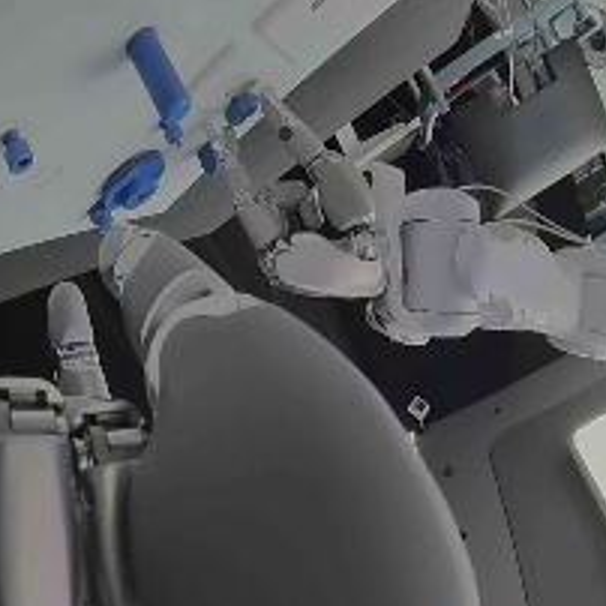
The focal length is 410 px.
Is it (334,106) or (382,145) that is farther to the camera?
(382,145)

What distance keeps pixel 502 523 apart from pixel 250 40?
218.4 cm

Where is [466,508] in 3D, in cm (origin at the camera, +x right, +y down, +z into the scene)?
(95.5, 86.5, 211.2)

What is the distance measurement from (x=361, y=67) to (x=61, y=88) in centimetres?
42.6

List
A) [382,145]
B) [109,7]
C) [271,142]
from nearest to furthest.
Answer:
[109,7] < [271,142] < [382,145]

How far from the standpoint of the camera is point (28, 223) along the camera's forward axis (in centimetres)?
25.2

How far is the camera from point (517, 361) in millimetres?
2896

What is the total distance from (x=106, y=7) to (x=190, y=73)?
0.121 meters

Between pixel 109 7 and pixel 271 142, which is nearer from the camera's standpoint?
pixel 109 7

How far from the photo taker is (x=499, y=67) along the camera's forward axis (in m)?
1.410

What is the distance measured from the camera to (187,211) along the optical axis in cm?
59.0

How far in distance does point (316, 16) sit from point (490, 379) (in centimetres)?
305.7

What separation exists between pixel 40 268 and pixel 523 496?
7.572 ft

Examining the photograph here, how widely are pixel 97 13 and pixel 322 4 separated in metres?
0.186

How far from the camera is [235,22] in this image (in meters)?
0.234

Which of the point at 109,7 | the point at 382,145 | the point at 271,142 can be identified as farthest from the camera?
the point at 382,145

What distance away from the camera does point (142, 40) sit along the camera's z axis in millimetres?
160

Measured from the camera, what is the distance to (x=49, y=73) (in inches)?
5.38

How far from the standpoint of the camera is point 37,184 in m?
0.220

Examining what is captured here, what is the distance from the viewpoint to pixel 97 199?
1.029 feet

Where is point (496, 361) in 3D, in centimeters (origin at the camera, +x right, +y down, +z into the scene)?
(146.2, 31.0, 293.6)

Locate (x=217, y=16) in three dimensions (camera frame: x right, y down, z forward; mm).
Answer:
(-41, -133, 210)
